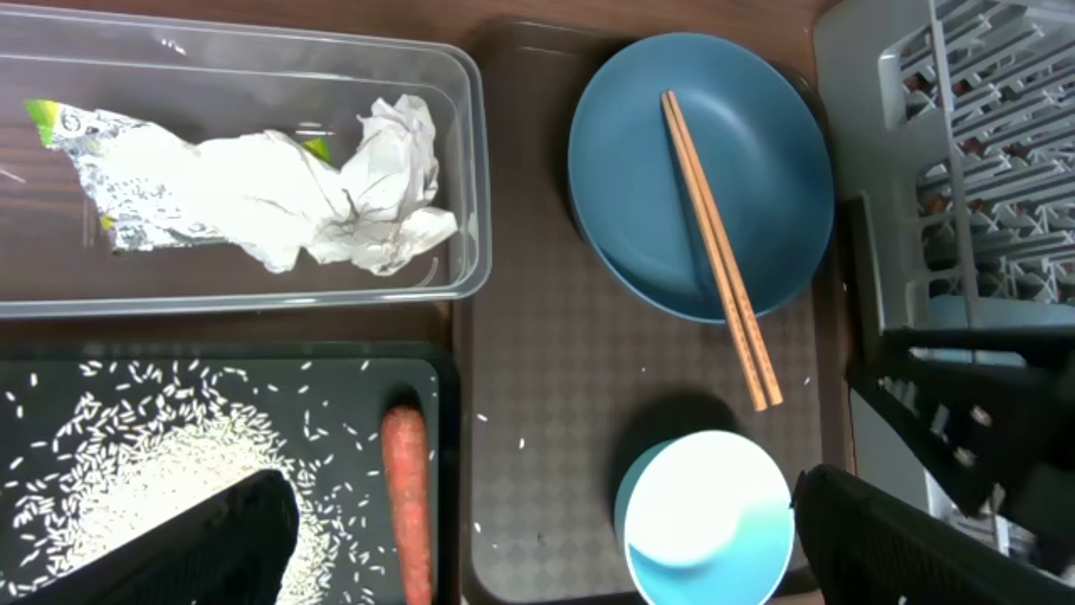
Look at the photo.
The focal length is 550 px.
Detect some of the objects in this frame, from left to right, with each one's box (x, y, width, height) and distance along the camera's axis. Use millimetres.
- clear plastic bin: [0, 5, 490, 313]; 294 mm
- dark cutting board: [0, 345, 459, 260]; 339 mm
- white rice pile: [7, 376, 344, 229]; 310 mm
- crumpled white wrapper: [49, 96, 410, 180]; 317 mm
- orange carrot: [381, 405, 51, 200]; 324 mm
- brown tray: [455, 24, 395, 581]; 381 mm
- blue plate: [569, 34, 266, 289]; 425 mm
- light blue cup: [615, 430, 179, 175]; 391 mm
- gray dish rack: [815, 0, 260, 553]; 372 mm

